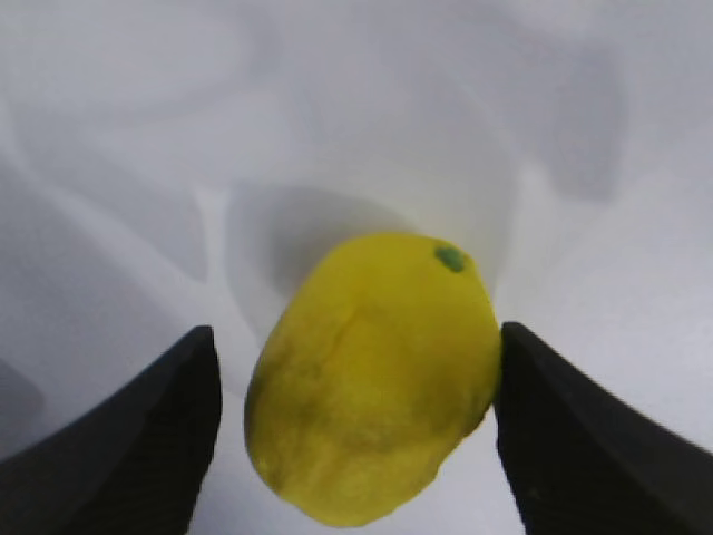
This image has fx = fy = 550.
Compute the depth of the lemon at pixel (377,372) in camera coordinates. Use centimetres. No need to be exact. Around 10 cm.
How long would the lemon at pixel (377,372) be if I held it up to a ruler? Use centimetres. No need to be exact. I'd put the lemon at pixel (377,372) at 6 cm.
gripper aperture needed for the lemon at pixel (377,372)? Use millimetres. I'd say 42 mm.
